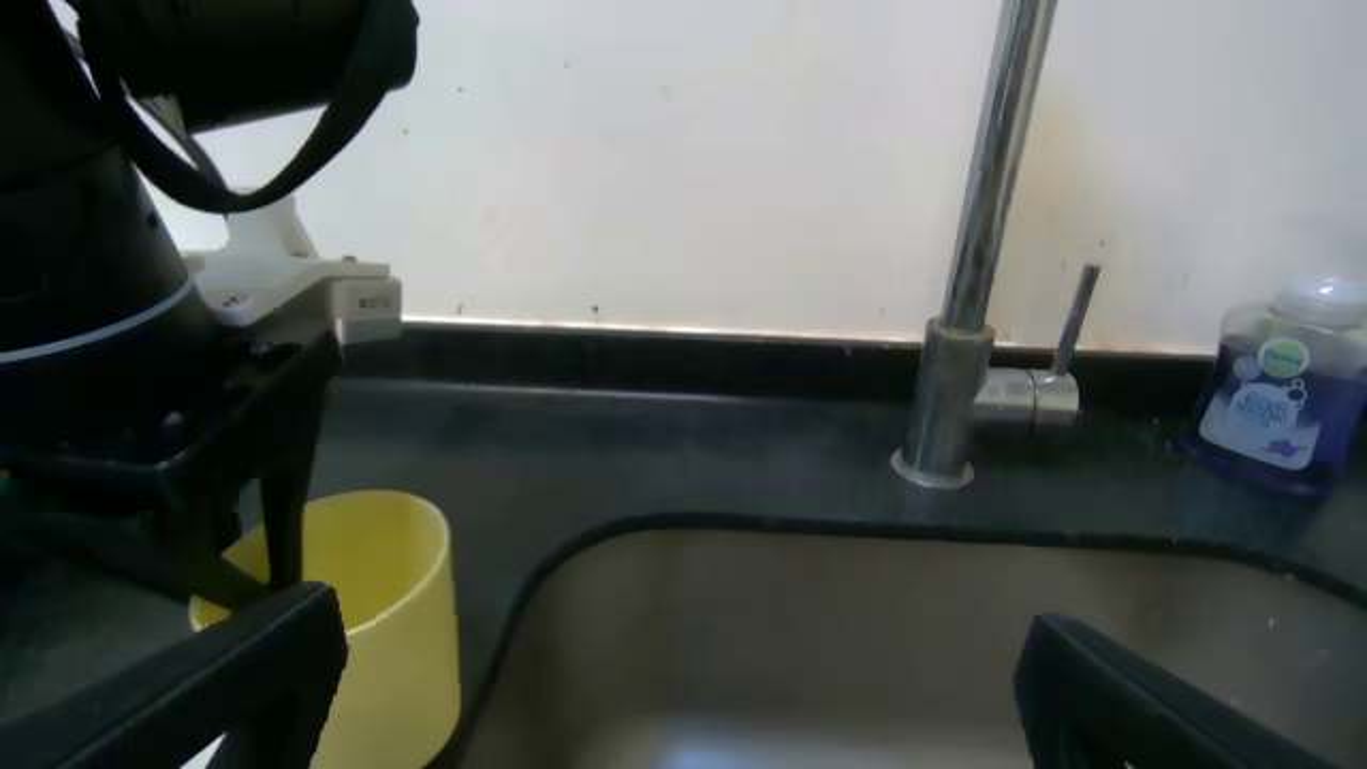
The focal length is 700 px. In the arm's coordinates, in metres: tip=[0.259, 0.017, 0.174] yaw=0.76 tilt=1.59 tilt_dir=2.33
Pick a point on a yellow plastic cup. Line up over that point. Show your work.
Yellow plastic cup: pixel (376, 535)
Spot straight below the gripper: below the picture
Gap right in the picture ~ -0.121 m
Gap up in the picture ~ 0.140 m
Picture right, in the arm's axes = (cos(yaw), sin(yaw)) = (cos(0.76), sin(0.76)) = (0.725, 0.689)
Picture up, in the arm's axes = (-sin(yaw), cos(yaw)) = (-0.689, 0.725)
Move = gap right * picture right + gap up * picture up = -0.121 * (0.725, 0.689) + 0.140 * (-0.689, 0.725) = (-0.184, 0.018) m
Goal = tip + move = (0.259, 0.017) + (-0.184, 0.018) = (0.075, 0.035) m
Distance to move = sqrt((-0.184)**2 + 0.018**2) = 0.185 m
Already lined up (within 0.02 m)? 0.185 >= 0.02, so no
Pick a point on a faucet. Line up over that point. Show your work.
Faucet: pixel (970, 394)
Spot straight below the gripper: below the picture
Gap right in the picture ~ 0.156 m
Gap up in the picture ~ 0.283 m
Picture right, in the arm's axes = (cos(yaw), sin(yaw)) = (cos(0.76), sin(0.76)) = (0.725, 0.689)
Picture up, in the arm's axes = (-sin(yaw), cos(yaw)) = (-0.689, 0.725)
Move = gap right * picture right + gap up * picture up = 0.156 * (0.725, 0.689) + 0.283 * (-0.689, 0.725) = (-0.082, 0.313) m
Goal = tip + move = (0.259, 0.017) + (-0.082, 0.313) = (0.177, 0.330) m
Distance to move = sqrt((-0.082)**2 + 0.313**2) = 0.324 m
Already lined up (within 0.02 m)? 0.324 >= 0.02, so no
